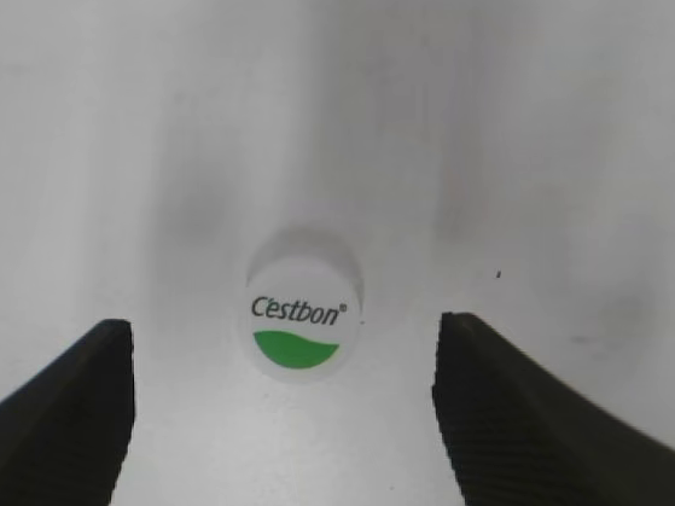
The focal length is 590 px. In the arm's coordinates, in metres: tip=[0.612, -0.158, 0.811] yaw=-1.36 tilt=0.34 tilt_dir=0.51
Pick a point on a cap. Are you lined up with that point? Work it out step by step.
Cap: at (303, 319)
Where the gripper would land: (290, 342)
Offset right in the image ≈ 0.003 m
Offset up in the image ≈ 0.005 m
Image right, in the arm's axes = (cos(yaw), sin(yaw)) = (cos(-1.36), sin(-1.36)) = (0.209, -0.978)
Image up, in the arm's axes = (-sin(yaw), cos(yaw)) = (0.978, 0.209)
Move = offset right · image right + offset up · image up = 0.003 · (0.209, -0.978) + 0.005 · (0.978, 0.209) = (0.006, -0.002) m
Goal = tip + move = (0.612, -0.158) + (0.006, -0.002) = (0.618, -0.160) m
Distance to move = √(0.006² + (-0.002)²) = 0.006 m
Lined up (within 0.02 m)? 0.006 < 0.02, so yes
